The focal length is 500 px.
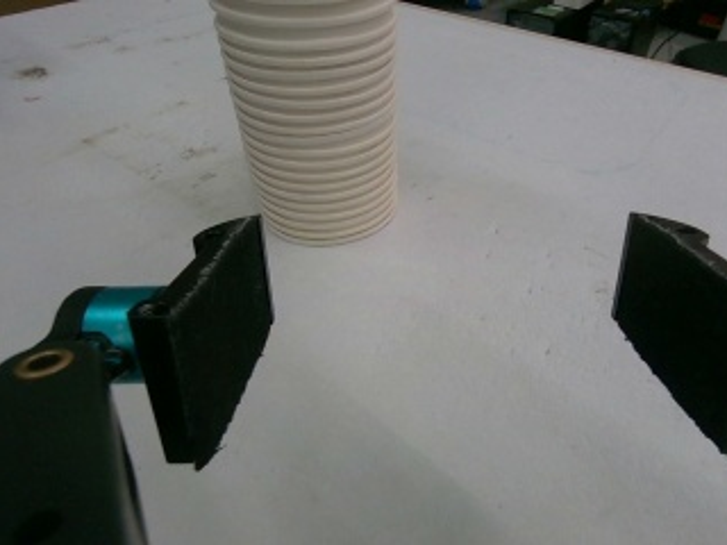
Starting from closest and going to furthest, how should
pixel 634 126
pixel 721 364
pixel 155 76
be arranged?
pixel 721 364 → pixel 634 126 → pixel 155 76

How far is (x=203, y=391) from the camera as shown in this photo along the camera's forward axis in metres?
0.08

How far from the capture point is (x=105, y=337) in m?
0.08

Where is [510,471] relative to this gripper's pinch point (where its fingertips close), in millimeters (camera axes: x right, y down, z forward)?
(28, 57, 42)

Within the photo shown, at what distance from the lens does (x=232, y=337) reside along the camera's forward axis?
0.302 ft

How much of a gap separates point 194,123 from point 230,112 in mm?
27

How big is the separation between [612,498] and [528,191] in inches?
6.51

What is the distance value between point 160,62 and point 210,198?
8.59 inches

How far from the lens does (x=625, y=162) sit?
0.28 meters

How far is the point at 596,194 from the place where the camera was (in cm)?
25.9

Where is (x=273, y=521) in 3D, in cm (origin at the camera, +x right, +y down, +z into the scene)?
(-2.6, 7.3, 14.8)

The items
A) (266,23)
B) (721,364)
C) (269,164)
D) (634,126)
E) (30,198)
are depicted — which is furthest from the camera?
(634,126)

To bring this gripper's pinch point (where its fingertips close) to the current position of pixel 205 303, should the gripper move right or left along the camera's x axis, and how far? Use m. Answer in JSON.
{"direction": "left", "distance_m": 0.044}

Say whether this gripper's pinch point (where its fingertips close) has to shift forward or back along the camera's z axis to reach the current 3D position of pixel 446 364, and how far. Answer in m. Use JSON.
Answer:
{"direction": "forward", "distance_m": 0.073}

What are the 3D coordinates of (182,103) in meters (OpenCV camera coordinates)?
(-0.127, -0.120, 0.360)

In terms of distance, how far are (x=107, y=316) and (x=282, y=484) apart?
9.4 cm

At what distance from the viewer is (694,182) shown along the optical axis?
0.26 meters

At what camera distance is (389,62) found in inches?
7.89

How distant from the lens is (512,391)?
17.4 centimetres

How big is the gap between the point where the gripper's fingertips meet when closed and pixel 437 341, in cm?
8.4

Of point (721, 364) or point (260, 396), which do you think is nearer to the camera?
point (721, 364)

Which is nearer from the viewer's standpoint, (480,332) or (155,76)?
(480,332)

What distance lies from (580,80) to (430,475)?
339 mm

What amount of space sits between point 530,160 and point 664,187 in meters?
0.08

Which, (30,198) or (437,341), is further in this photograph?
(30,198)

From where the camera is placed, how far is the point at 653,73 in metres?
0.38

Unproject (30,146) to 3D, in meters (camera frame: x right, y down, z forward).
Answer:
(-0.206, -0.078, 0.322)
